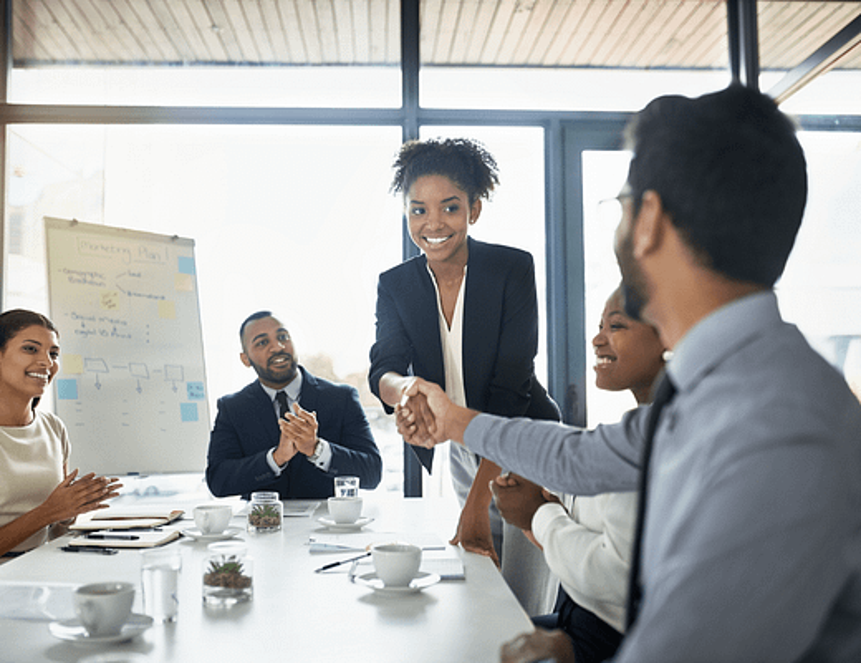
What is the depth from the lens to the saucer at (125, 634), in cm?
105.9
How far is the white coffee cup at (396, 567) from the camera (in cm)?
129.0
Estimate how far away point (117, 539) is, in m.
1.736
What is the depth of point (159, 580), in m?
1.141
